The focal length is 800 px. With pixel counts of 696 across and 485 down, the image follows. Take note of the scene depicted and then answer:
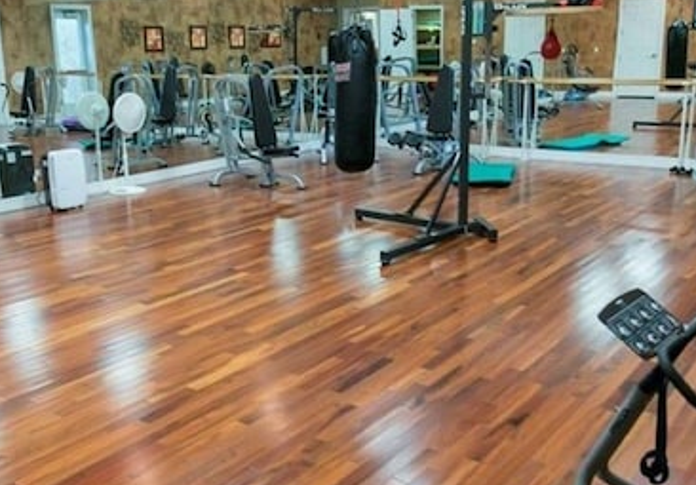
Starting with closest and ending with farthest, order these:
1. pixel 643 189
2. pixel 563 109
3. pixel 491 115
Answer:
pixel 643 189 → pixel 491 115 → pixel 563 109

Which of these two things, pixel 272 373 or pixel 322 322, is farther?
pixel 322 322

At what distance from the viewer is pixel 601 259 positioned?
5.18 m

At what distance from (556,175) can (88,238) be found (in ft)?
15.7

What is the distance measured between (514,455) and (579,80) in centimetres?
681

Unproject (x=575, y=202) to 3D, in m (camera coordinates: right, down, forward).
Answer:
(1.93, -0.34, 6.97)

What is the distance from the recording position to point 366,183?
7855 millimetres

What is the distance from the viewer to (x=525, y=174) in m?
8.41

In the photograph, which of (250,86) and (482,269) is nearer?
(482,269)

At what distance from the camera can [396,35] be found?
10.6 m

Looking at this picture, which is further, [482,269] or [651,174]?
[651,174]

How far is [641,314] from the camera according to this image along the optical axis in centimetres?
224

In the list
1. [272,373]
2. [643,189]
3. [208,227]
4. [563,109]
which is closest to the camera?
[272,373]

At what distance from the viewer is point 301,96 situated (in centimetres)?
953

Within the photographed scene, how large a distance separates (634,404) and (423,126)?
8296 millimetres

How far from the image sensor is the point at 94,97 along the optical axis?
24.5 feet

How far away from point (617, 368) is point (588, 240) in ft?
7.36

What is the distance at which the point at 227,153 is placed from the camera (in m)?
8.05

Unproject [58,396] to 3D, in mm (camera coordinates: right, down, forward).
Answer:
(-1190, 632, 3179)

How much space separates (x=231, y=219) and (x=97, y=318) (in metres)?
2.43

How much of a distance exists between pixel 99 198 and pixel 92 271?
2539 mm

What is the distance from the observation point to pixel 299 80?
9.34 metres

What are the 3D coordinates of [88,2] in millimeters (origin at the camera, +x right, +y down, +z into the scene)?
(-2521, -2323, 7625)
